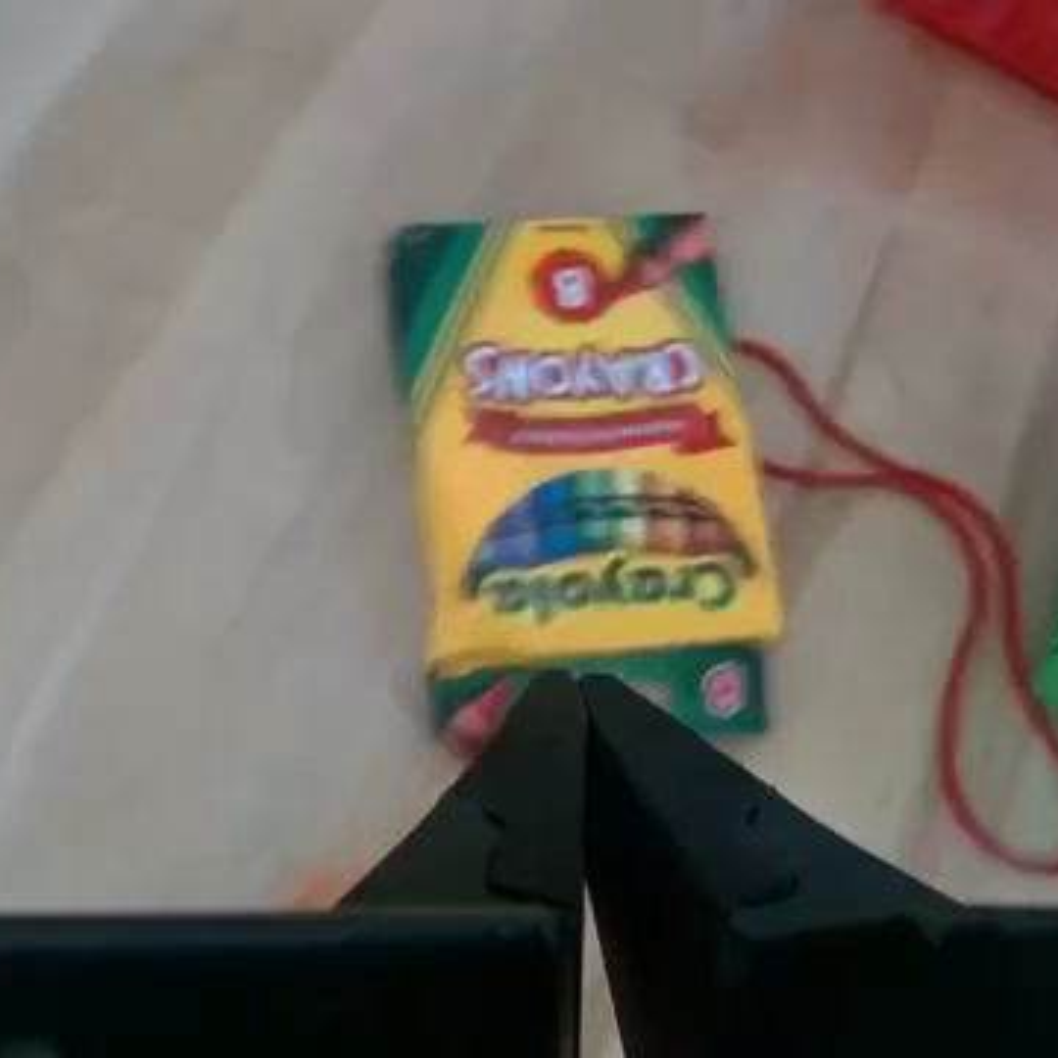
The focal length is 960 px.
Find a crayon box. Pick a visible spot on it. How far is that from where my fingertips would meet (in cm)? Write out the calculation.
Where the fingertips would meet: at (578, 704), depth ≈ 11.0 cm
Crayon box: at (586, 456), depth ≈ 19.3 cm
Ahead = object depth - fingertip depth = 19.3 - 11.0 = 8.3 cm
Right of the fingertips ≈ 0.9 cm
Down from the fingertips ≈ -3.5 cm
Distance = √(ahead² + right² + down²) = √(8.3² + 0.9² + (-3.5)²) = 9.1 cm
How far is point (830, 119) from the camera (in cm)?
24.3
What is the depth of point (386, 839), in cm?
17.9
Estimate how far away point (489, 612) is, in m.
0.18
